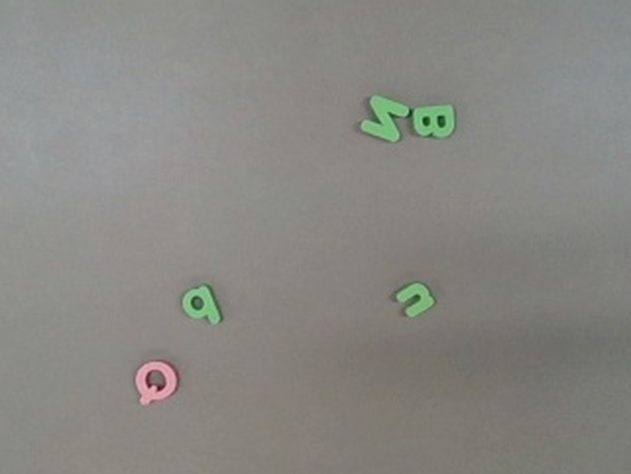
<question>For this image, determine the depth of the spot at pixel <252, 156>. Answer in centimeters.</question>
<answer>The camera is 61.2 cm from the spot at pixel <252, 156>.</answer>
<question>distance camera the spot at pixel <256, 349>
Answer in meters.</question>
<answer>It's roughly 0.626 m from the lens.</answer>
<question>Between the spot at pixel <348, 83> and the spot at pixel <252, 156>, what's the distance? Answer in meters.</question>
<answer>It's about 0.096 m.</answer>
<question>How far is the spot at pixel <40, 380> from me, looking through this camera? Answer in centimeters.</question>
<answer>About 62.0 cm from the camera.</answer>
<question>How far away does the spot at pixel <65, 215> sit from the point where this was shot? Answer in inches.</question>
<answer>It's roughly 24.0 in from the lens.</answer>
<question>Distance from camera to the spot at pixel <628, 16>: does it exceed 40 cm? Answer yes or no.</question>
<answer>Yes</answer>
